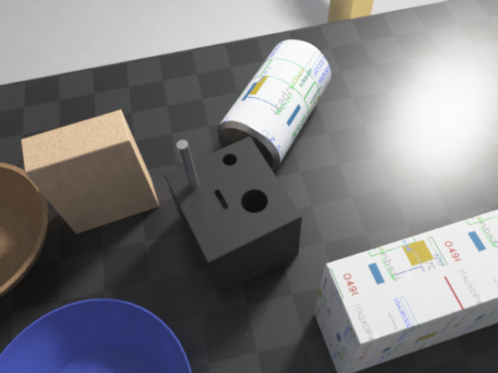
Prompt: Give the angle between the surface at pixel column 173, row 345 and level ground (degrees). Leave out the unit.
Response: 59

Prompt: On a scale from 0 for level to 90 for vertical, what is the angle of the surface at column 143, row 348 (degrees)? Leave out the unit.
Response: 48

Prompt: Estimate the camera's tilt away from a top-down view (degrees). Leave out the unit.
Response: 31

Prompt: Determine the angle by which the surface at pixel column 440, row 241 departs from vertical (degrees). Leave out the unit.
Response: 90

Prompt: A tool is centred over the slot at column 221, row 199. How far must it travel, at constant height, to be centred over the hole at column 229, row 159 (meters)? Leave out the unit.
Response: 0.04

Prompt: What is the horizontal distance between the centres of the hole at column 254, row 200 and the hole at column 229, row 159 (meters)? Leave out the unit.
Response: 0.04

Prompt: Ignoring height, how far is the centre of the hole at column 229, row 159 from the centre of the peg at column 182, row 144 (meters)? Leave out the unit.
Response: 0.04

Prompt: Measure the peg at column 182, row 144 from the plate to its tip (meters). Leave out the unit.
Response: 0.05

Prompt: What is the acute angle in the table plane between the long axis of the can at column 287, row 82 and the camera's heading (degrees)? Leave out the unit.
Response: 34

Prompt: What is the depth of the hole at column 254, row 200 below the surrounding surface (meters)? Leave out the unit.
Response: 0.03

